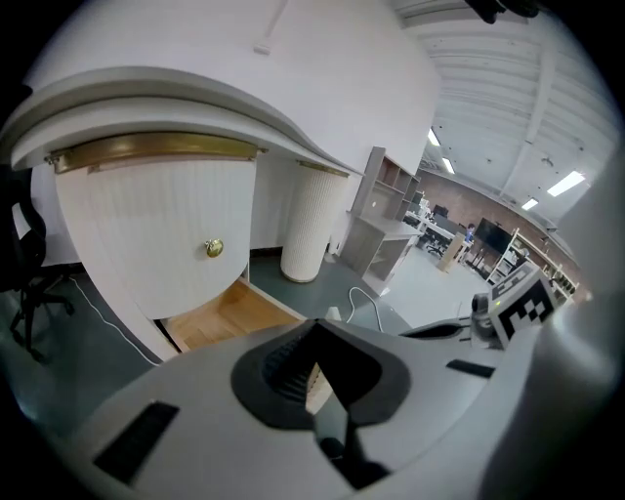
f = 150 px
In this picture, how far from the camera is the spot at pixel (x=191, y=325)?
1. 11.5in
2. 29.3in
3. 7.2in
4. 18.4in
1

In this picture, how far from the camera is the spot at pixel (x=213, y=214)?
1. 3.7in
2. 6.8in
2

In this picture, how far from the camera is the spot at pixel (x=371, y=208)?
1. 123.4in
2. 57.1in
2

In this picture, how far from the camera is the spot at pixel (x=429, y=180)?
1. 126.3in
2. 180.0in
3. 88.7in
2

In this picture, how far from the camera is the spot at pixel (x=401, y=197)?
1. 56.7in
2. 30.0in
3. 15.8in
1

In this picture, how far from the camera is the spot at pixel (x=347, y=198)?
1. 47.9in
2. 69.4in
1

